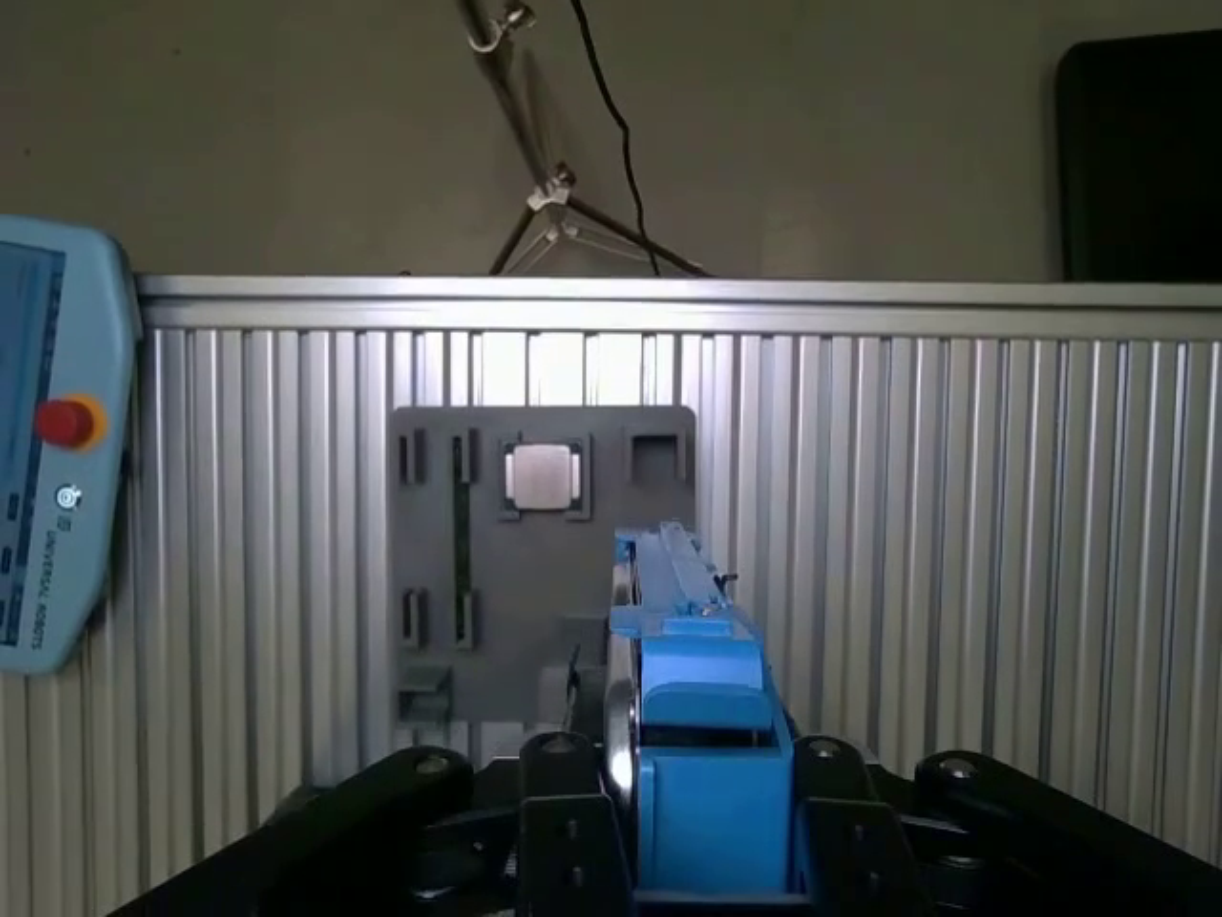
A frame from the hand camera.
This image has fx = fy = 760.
For the small square processor chip to get to the pendant, it must be dragged across the image to the left.
With respect to the grey stand at pixel (545,612), the pendant is positioned to the left in the frame.
